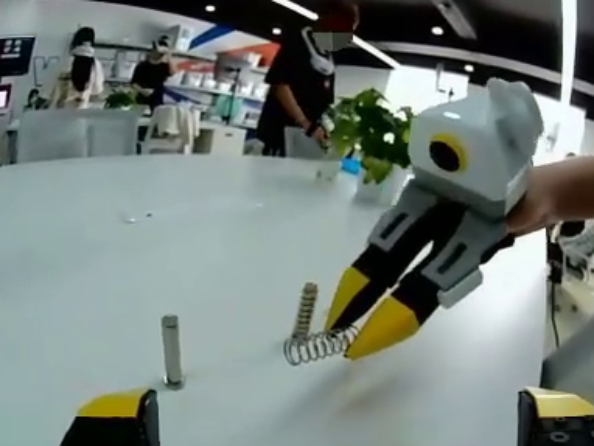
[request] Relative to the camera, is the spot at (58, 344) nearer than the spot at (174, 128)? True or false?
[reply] true
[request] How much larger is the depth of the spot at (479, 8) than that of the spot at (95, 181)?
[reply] about 199.0 cm
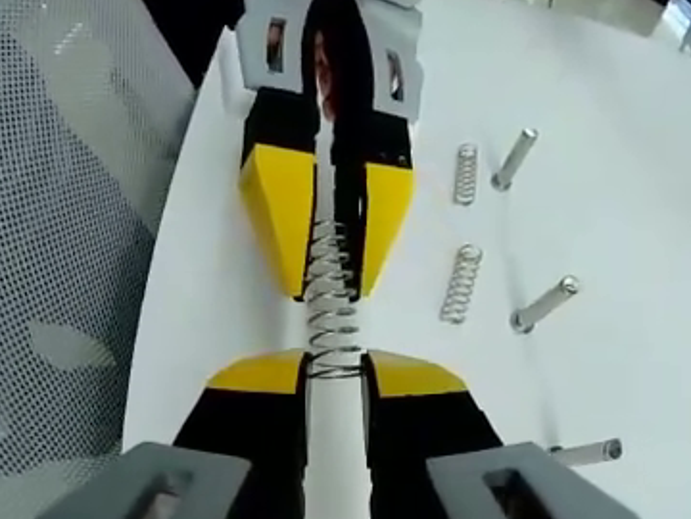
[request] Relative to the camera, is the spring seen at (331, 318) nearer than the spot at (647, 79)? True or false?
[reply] true
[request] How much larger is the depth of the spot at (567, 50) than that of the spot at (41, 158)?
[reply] about 30.6 cm
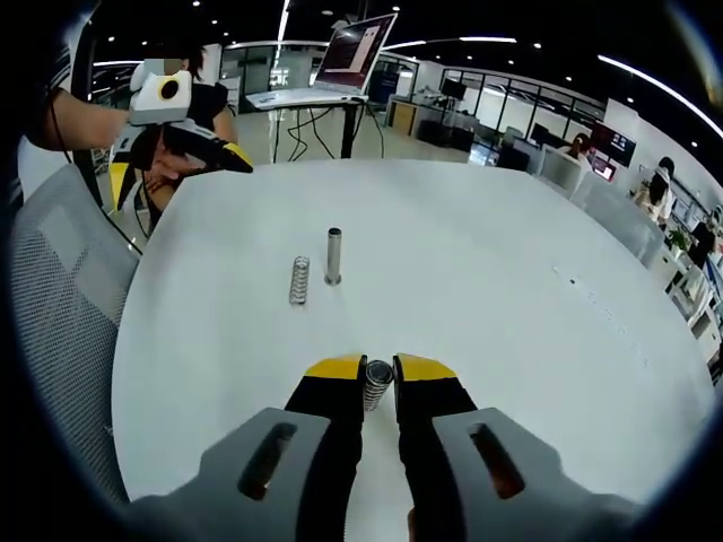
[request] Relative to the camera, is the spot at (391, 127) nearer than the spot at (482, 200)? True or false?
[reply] false
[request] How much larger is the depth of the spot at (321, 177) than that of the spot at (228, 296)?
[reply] about 27.6 cm
